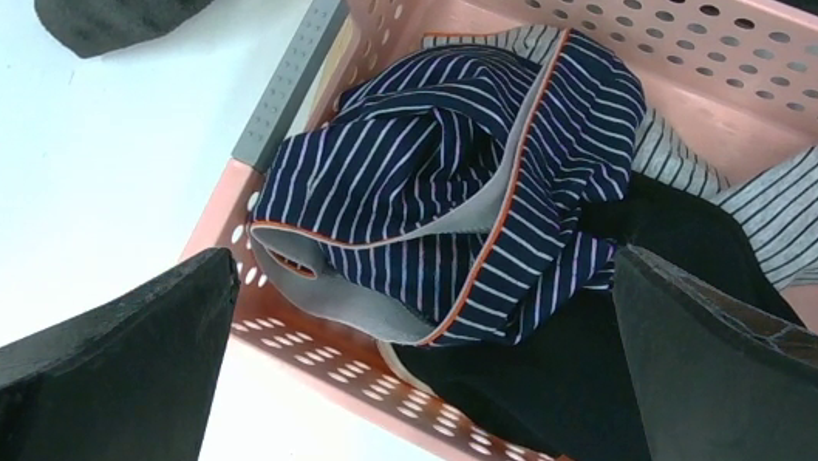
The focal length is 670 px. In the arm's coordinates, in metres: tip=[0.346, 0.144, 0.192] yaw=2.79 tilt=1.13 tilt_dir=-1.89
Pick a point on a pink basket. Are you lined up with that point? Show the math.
Pink basket: pixel (766, 81)
Where the gripper would land, going straight down: (442, 296)
Gap right in the picture ~ 0.145 m
Gap up in the picture ~ 0.097 m
Picture right, in the arm's axes = (cos(yaw), sin(yaw)) = (cos(2.79), sin(2.79)) = (-0.939, 0.344)
Picture up, in the arm's axes = (-sin(yaw), cos(yaw)) = (-0.344, -0.939)
Move = gap right * picture right + gap up * picture up = 0.145 * (-0.939, 0.344) + 0.097 * (-0.344, -0.939) = (-0.170, -0.041) m
Target = tip + move = (0.346, 0.144) + (-0.170, -0.041) = (0.176, 0.103) m
Length of the move = sqrt((-0.170)**2 + (-0.041)**2) = 0.175 m
Lined up (within 0.02 m)? 0.175 >= 0.02, so no
